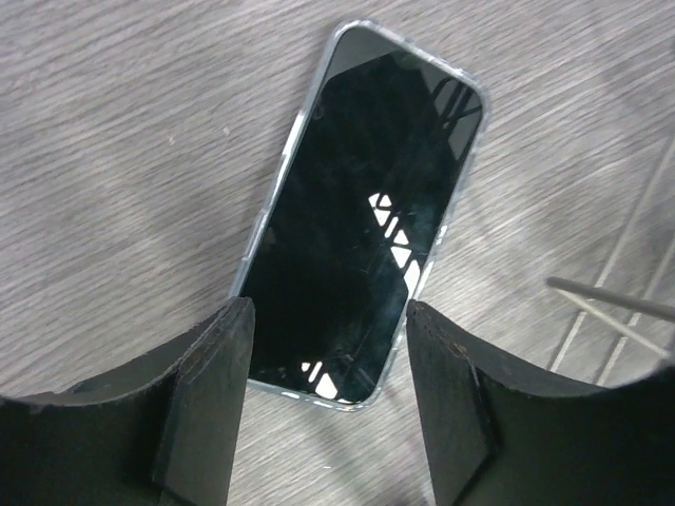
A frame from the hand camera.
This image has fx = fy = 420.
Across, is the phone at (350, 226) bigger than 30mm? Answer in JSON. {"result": true}
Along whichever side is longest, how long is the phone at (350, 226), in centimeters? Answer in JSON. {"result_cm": 15.2}
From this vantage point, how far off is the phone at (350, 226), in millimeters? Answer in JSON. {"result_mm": 169}
